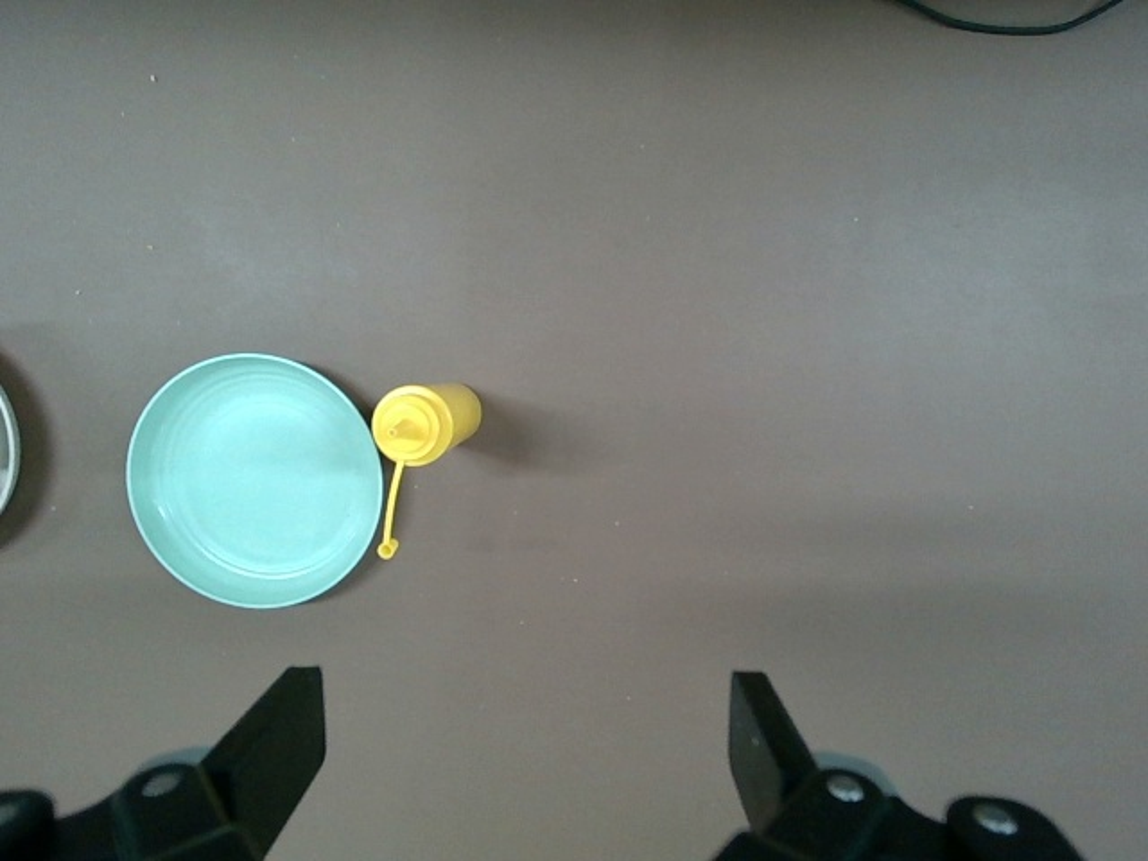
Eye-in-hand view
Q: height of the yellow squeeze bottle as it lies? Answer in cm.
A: 15.4 cm.
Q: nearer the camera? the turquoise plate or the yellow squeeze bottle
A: The yellow squeeze bottle.
